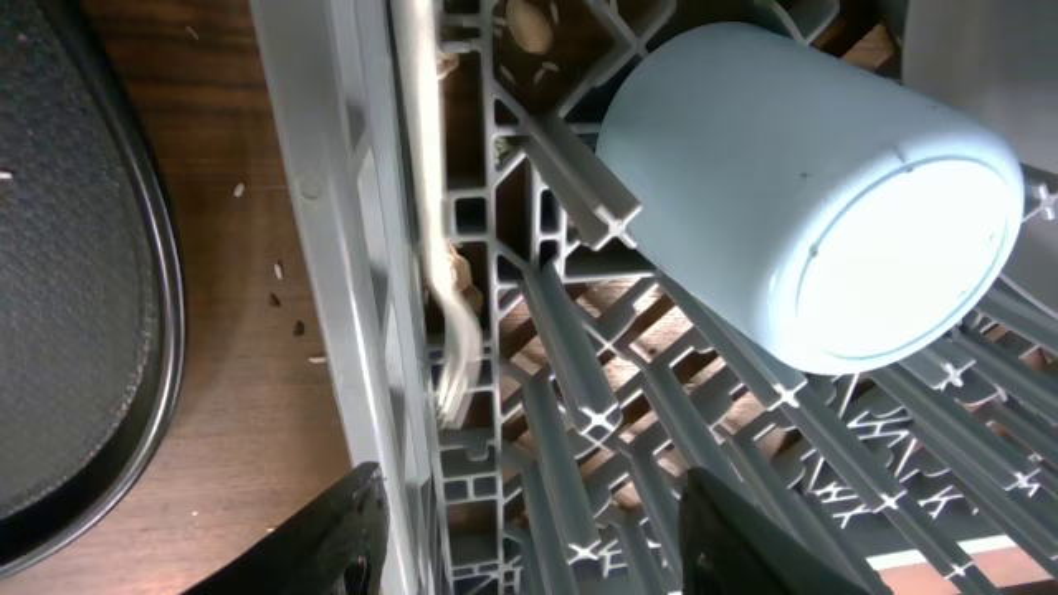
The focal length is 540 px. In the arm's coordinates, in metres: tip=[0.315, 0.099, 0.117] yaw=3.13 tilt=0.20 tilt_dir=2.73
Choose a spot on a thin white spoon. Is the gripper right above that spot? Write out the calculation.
Thin white spoon: at (440, 248)
Where the gripper would land: (469, 246)
Gap right in the picture ≈ -0.010 m
Gap up in the picture ≈ -0.001 m
Picture right, in the arm's axes = (cos(yaw), sin(yaw)) = (cos(3.13), sin(3.13)) = (-1.000, 0.012)
Picture up, in the arm's axes = (-sin(yaw), cos(yaw)) = (-0.012, -1.000)
Move = gap right * picture right + gap up * picture up = -0.010 * (-1.000, 0.012) + (-0.001) * (-0.012, -1.000) = (0.010, 0.001) m
Target = tip + move = (0.315, 0.099) + (0.010, 0.001) = (0.325, 0.100) m
Length of the move = sqrt(0.010^2 + 0.001^2) = 0.010 m
Lined up (within 0.02 m)? 0.010 < 0.02, so yes
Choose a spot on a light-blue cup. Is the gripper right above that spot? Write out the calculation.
Light-blue cup: at (812, 197)
Where the gripper would land: (469, 246)
Gap right in the picture ≈ 0.060 m
Gap up in the picture ≈ 0.044 m
Picture right, in the arm's axes = (cos(yaw), sin(yaw)) = (cos(3.13), sin(3.13)) = (-1.000, 0.012)
Picture up, in the arm's axes = (-sin(yaw), cos(yaw)) = (-0.012, -1.000)
Move = gap right * picture right + gap up * picture up = 0.060 * (-1.000, 0.012) + 0.044 * (-0.012, -1.000) = (-0.061, -0.043) m
Target = tip + move = (0.315, 0.099) + (-0.061, -0.043) = (0.254, 0.056) m
Length of the move = sqrt((-0.061)^2 + (-0.043)^2) = 0.075 m
Lined up (within 0.02 m)? 0.075 >= 0.02, so no
